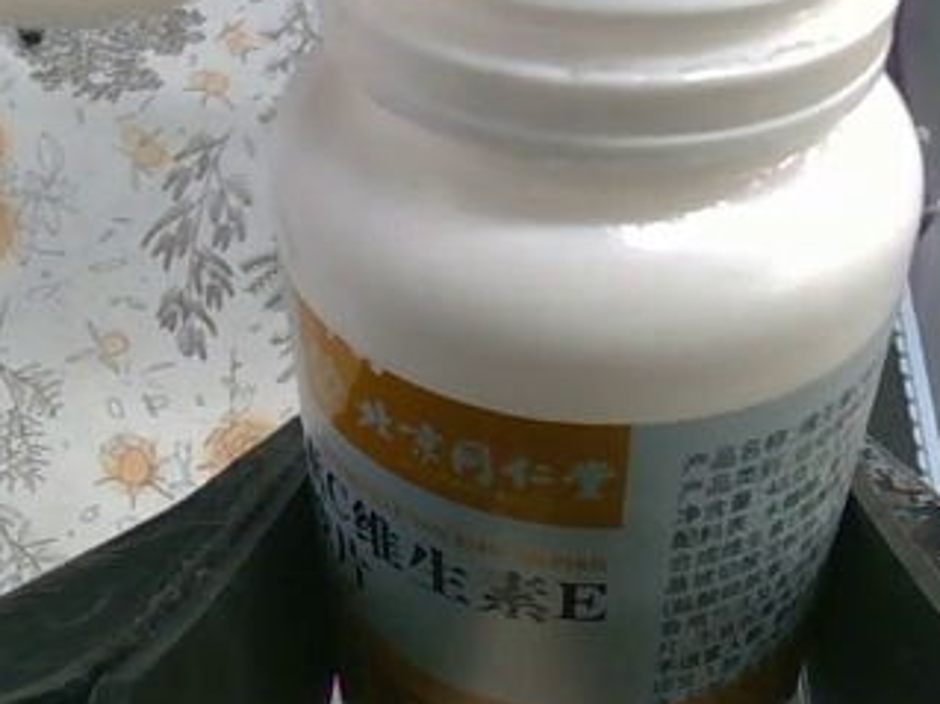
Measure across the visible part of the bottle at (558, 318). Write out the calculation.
Actual size ≈ 4.2 cm
Edge pixels: (290, 285), (880, 359)
Size in pixels = √((880 - 290)² + (359 - 285)²) = 595 px
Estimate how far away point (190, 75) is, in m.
0.527
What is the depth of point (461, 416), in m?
0.084
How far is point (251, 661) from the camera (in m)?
0.101
